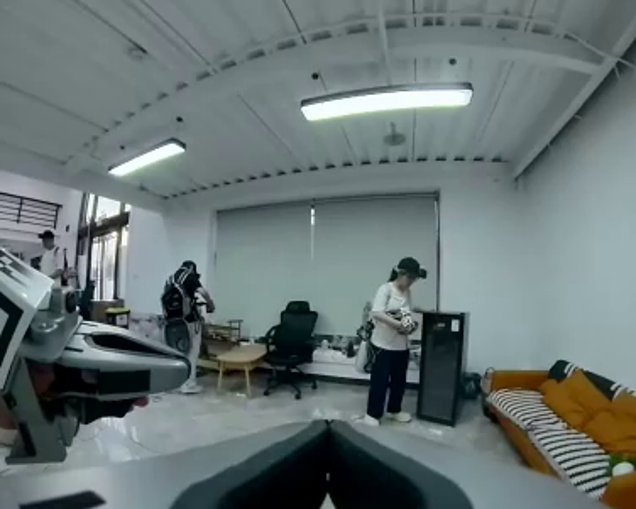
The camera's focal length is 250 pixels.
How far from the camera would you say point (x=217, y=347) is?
roughly 382.1 cm

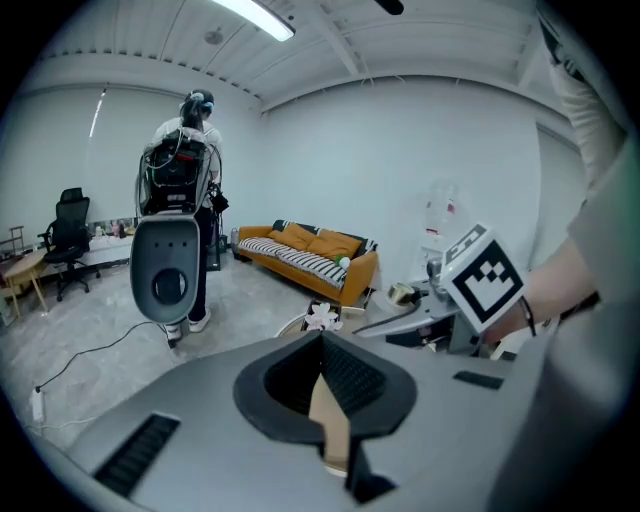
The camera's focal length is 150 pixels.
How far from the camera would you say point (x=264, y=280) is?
roughly 177.3 cm

